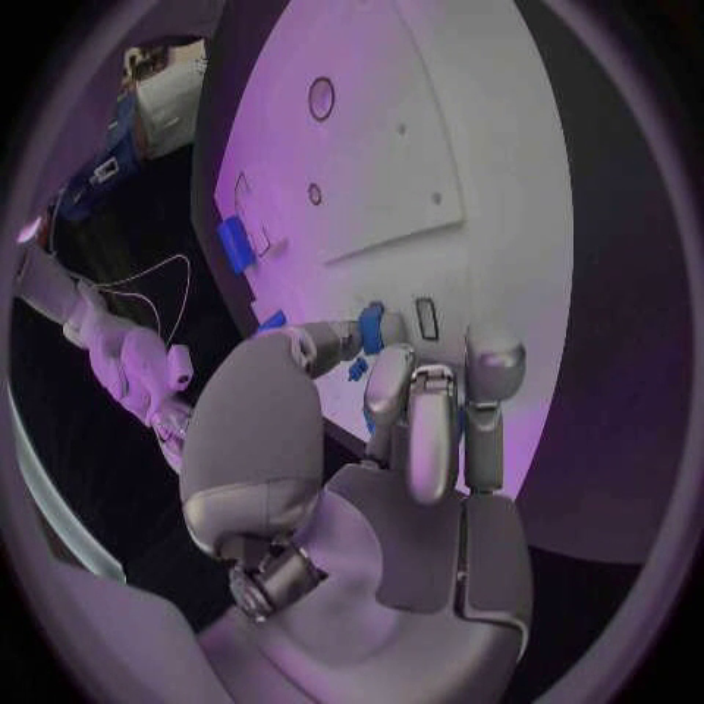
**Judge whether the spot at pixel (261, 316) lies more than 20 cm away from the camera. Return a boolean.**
true

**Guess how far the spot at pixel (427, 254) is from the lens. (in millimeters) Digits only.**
101

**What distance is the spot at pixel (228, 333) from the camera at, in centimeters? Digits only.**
60.2

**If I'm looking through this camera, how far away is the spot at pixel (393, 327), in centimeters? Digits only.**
12.4

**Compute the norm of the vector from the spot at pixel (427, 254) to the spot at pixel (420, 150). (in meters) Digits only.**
0.044

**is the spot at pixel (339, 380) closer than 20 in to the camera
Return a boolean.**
true

